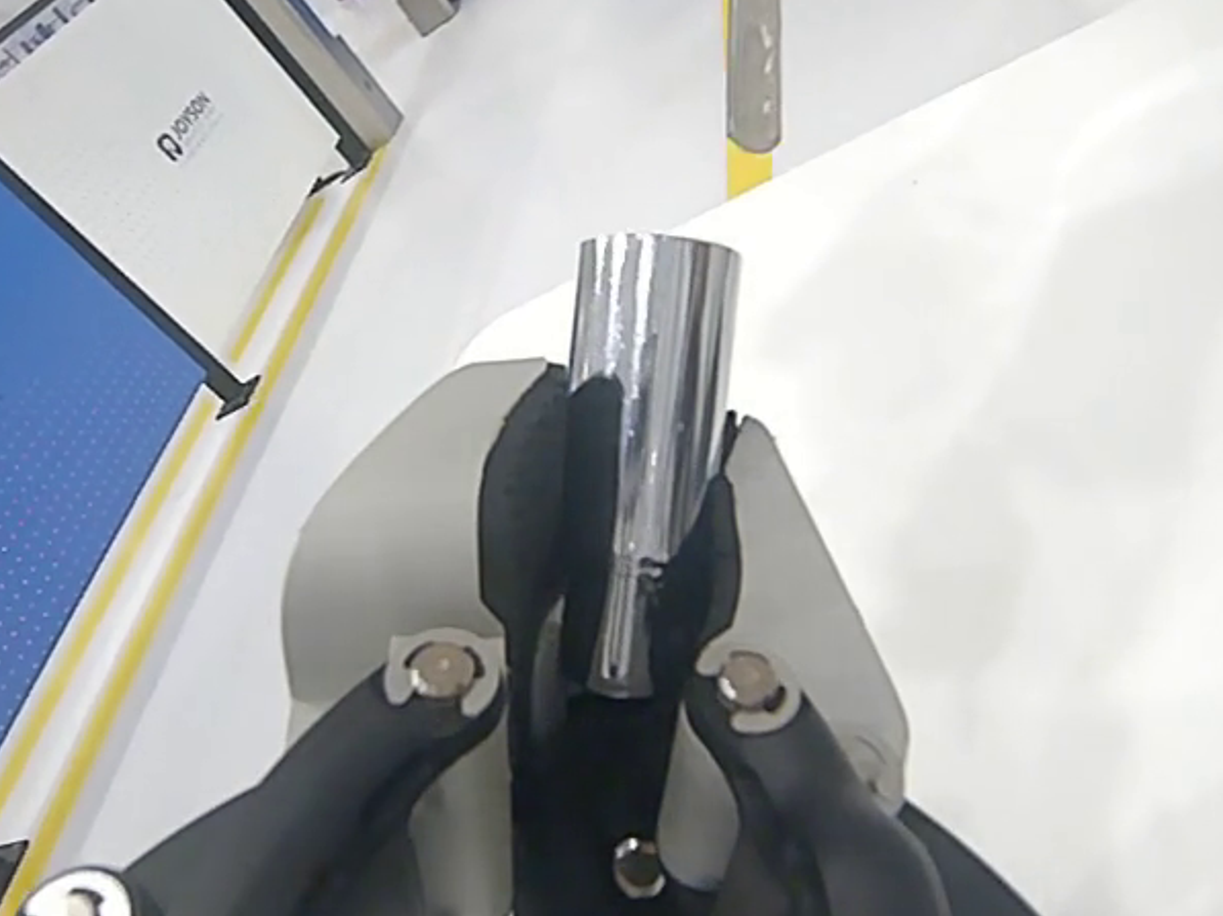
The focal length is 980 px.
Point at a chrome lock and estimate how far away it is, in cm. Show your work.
Pixel: (652, 357)
Opposite edges: (614, 697), (663, 234)
Apparent size = sqrt((663 - 614)**2 + (697 - 234)**2) = 466 px
Real size ~ 5.1 cm
Distance = focal length * real size / apparent size = 980 * 5.1 / 466 = 10.7 cm
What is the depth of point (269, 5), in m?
3.794
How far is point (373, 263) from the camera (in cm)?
317.9
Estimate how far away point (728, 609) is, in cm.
9.9
